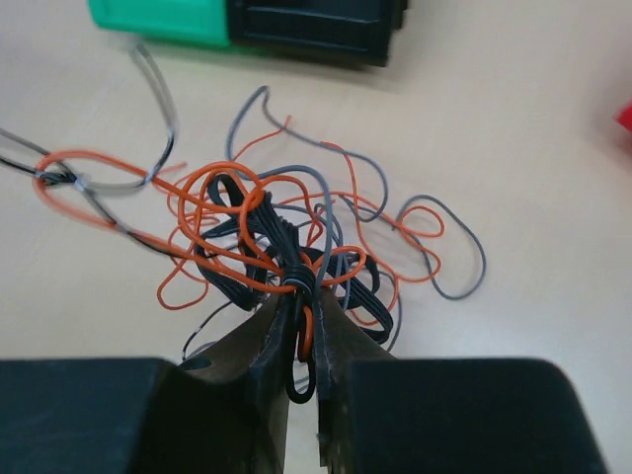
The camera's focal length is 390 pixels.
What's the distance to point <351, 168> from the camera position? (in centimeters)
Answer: 27.2 cm
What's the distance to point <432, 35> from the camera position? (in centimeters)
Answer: 29.4 cm
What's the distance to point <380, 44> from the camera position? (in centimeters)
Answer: 25.4 cm
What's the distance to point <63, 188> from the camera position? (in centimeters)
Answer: 30.1 cm
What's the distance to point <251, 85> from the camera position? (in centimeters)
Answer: 30.4 cm
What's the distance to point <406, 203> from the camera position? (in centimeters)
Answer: 26.0 cm
